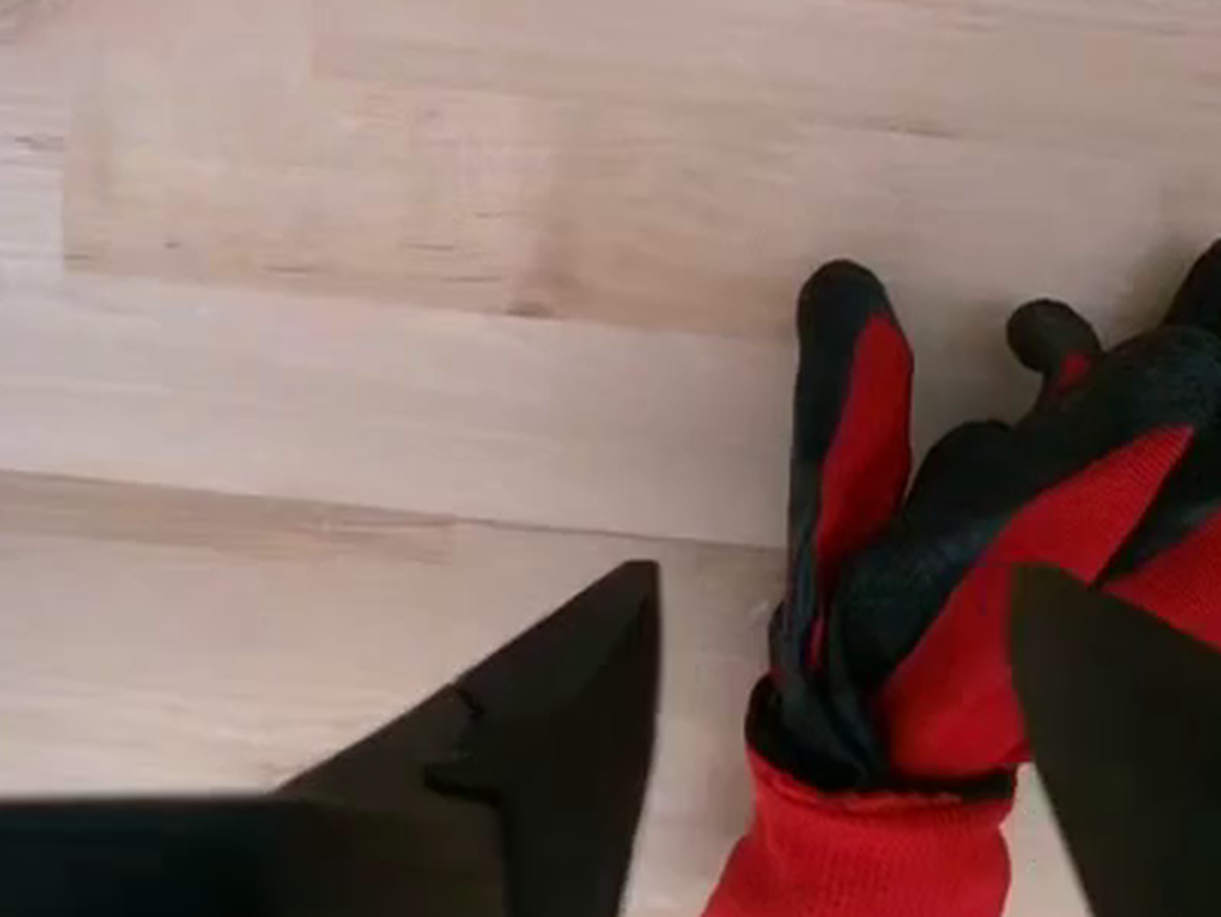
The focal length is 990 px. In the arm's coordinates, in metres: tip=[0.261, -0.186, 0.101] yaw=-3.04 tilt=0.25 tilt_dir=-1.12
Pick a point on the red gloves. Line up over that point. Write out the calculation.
Red gloves: at (973, 642)
Going straight down, the gripper lands at: (843, 507)
Offset right in the picture ≈ 0.021 m
Offset up in the picture ≈ -0.020 m
Picture right, in the arm's axes = (cos(yaw), sin(yaw)) = (cos(-3.04), sin(-3.04)) = (-0.995, -0.101)
Picture up, in the arm's axes = (-sin(yaw), cos(yaw)) = (0.101, -0.995)
Move = offset right × picture right + offset up × picture up = 0.021 × (-0.995, -0.101) + (-0.020) × (0.101, -0.995) = (-0.023, 0.018) m
New position = tip + move = (0.261, -0.186) + (-0.023, 0.018) = (0.238, -0.168) m
Length of the move = √((-0.023)² + 0.018²) = 0.029 m
Lined up before moving (within 0.02 m)? 0.029 ≥ 0.02, so no
